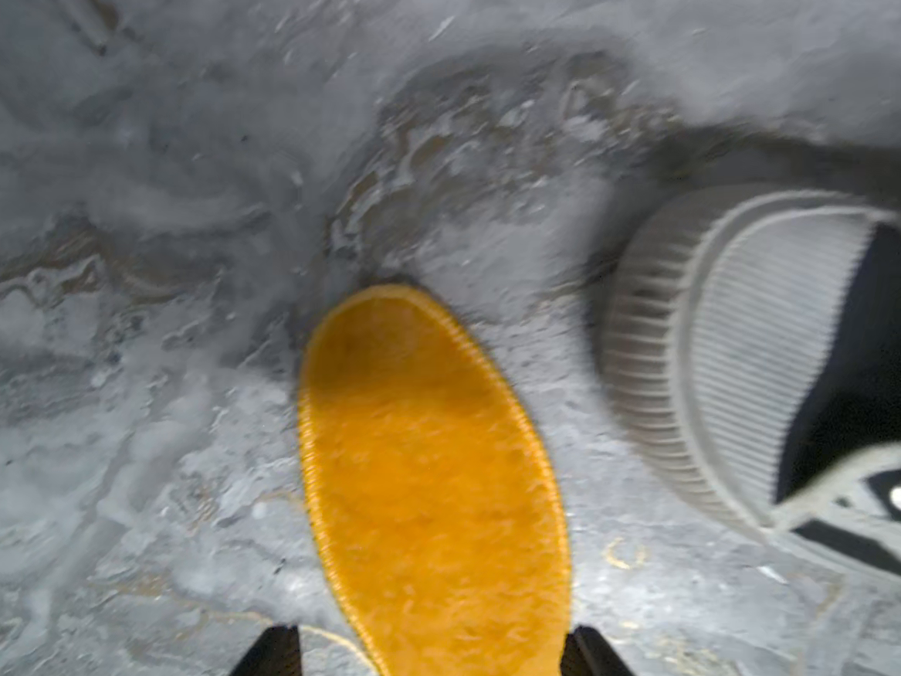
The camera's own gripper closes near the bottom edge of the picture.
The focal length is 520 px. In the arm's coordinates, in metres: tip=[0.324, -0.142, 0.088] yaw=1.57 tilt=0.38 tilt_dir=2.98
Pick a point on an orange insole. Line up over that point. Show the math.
Orange insole: at (432, 494)
Where the gripper would land: (420, 517)
Gap right in the image: about 0.004 m
Gap up in the image: about 0.007 m
Image right, in the arm's axes = (cos(yaw), sin(yaw)) = (cos(1.57), sin(1.57)) = (0.001, 1.000)
Image up, in the arm's axes = (-sin(yaw), cos(yaw)) = (-1.000, 0.001)
Move = gap right * image right + gap up * image up = 0.004 * (0.001, 1.000) + 0.007 * (-1.000, 0.001) = (-0.007, 0.004) m
Target = tip + move = (0.324, -0.142) + (-0.007, 0.004) = (0.317, -0.138) m
Length of the move = sqrt((-0.007)^2 + 0.004^2) = 0.008 m
Lined up before moving (within 0.02 m)? 0.008 < 0.02, so yes
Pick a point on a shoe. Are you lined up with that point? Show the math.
Shoe: at (890, 390)
Where the gripper would land: (420, 517)
Gap right in the image: about 0.114 m
Gap up in the image: about 0.042 m
Image right, in the arm's axes = (cos(yaw), sin(yaw)) = (cos(1.57), sin(1.57)) = (0.001, 1.000)
Image up, in the arm's axes = (-sin(yaw), cos(yaw)) = (-1.000, 0.001)
Move = gap right * image right + gap up * image up = 0.114 * (0.001, 1.000) + 0.042 * (-1.000, 0.001) = (-0.042, 0.114) m
Target = tip + move = (0.324, -0.142) + (-0.042, 0.114) = (0.282, -0.028) m
Length of the move = sqrt((-0.042)^2 + 0.114^2) = 0.121 m
Lined up (within 0.02 m)? 0.121 >= 0.02, so no
